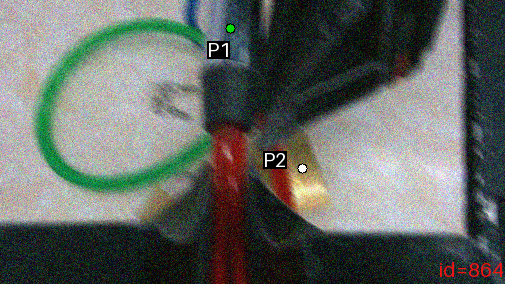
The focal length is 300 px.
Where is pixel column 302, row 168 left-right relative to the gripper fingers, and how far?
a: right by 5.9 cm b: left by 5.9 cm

a

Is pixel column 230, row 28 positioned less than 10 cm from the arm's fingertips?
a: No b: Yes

b

